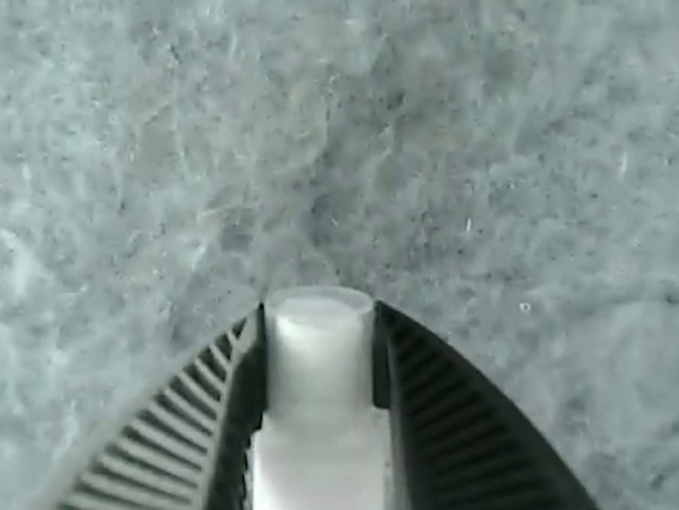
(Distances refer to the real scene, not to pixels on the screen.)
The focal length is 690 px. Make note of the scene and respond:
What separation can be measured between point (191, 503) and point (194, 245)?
96mm

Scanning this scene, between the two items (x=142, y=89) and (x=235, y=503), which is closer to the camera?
(x=235, y=503)

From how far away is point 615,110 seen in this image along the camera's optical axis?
0.168 metres

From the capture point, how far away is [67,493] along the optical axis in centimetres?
8.6

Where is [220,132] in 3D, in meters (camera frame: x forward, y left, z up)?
(0.173, 0.030, 0.031)

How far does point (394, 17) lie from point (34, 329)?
0.393ft

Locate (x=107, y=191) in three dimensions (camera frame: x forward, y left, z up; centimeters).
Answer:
(17.5, 5.8, 1.6)

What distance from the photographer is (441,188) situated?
170 mm

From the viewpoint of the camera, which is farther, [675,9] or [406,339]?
[675,9]

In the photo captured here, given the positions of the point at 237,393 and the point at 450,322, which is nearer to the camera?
the point at 237,393

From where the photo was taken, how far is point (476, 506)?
0.085 meters

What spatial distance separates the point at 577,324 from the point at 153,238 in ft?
0.356

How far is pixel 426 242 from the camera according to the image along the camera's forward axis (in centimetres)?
17.1

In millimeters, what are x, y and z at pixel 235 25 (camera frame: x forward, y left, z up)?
(171, 26, 57)

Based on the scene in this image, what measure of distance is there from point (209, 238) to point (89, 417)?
0.055 metres

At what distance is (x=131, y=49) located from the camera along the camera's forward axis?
0.568ft

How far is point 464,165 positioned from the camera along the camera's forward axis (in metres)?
0.170

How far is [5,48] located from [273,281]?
89 mm

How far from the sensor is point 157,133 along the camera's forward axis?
174 millimetres

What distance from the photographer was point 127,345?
176 mm

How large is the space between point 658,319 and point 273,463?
10.3 cm
